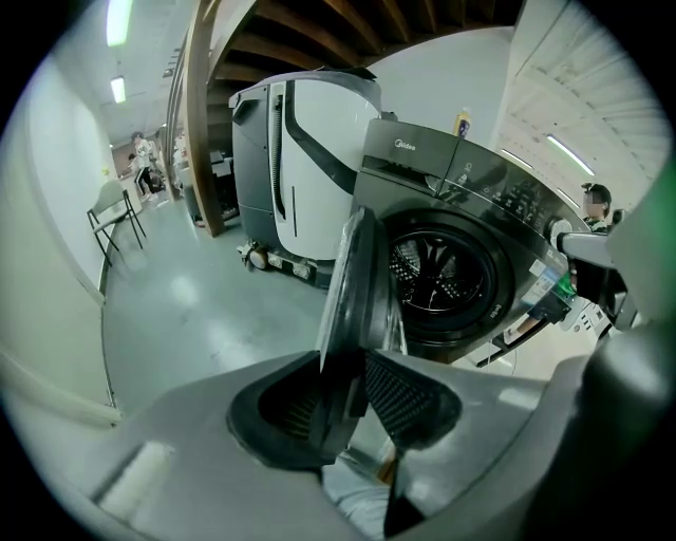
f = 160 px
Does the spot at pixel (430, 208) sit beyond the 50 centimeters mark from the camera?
No.
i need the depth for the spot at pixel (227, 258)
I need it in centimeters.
Its depth is about 106.5 centimeters.
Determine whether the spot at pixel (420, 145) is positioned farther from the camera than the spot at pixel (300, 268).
No.
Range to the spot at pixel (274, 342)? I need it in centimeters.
The spot at pixel (274, 342) sits about 71.3 centimeters away.
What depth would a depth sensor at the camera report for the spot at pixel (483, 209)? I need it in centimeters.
I'd say 24.8 centimeters.
